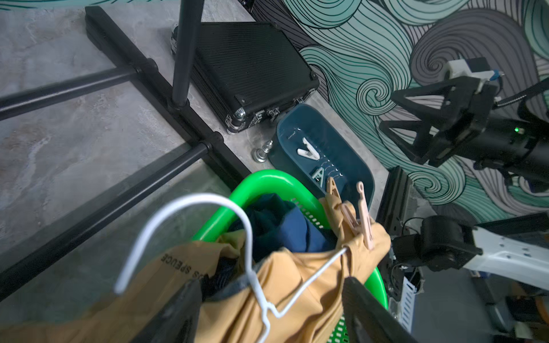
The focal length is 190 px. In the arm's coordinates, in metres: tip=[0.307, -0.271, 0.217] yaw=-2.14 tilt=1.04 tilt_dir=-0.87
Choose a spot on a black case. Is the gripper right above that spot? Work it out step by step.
Black case: pixel (252, 76)
Where the gripper would land: (241, 284)
Error right in the picture ≈ 0.029 m
Error up in the picture ≈ 0.344 m
Picture right, in the arm's axes = (cos(yaw), sin(yaw)) = (cos(-2.14), sin(-2.14)) = (-0.539, -0.842)
Picture up, in the arm's axes = (-sin(yaw), cos(yaw)) = (0.842, -0.539)
Move = error right · picture right + error up · picture up = 0.029 · (-0.539, -0.842) + 0.344 · (0.842, -0.539) = (0.274, -0.210) m
Target = tip + move = (0.307, -0.271) + (0.274, -0.210) = (0.581, -0.481) m
Length of the move = √(0.274² + (-0.210)²) = 0.345 m
Lined up (within 0.02 m)? 0.345 ≥ 0.02, so no
